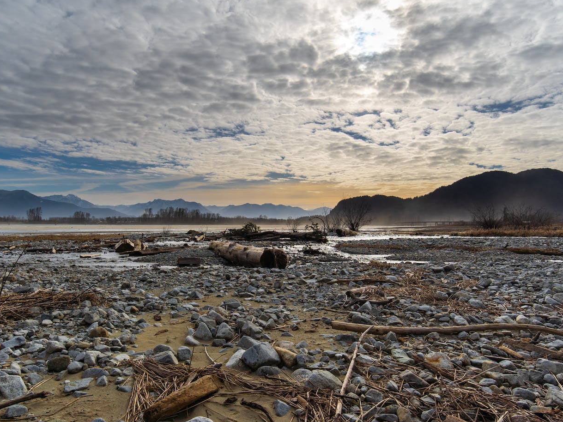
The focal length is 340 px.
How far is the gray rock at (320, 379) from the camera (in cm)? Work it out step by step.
Edges: (305, 380), (341, 383)
Real size ≈ 34.9 cm
Size in pixels = √((341 - 305)² + (383 - 380)²) = 36 px
Distance = focal length × real size / size in pixels = 340 × 34.9 / 36 = 329.6 cm
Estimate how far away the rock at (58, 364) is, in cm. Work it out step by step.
Edges: (46, 367), (70, 359)
Real size ≈ 27.0 cm
Size in pixels = √((70 - 46)² + (367 - 359)²) = 25 px
Distance = focal length × real size / size in pixels = 340 × 27.0 / 25 = 367.2 cm
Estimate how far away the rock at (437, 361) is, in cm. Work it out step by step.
Edges: (425, 360), (452, 364)
Real size ≈ 30.6 cm
Size in pixels = √((452 - 425)² + (364 - 360)²) = 27 px
Distance = focal length × real size / size in pixels = 340 × 30.6 / 27 = 385.3 cm
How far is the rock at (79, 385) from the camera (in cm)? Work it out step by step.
Edges: (63, 388), (93, 380)
Real size ≈ 29.4 cm
Size in pixels = √((93 - 63)² + (388 - 380)²) = 31 px
Distance = focal length × real size / size in pixels = 340 × 29.4 / 31 = 322.5 cm
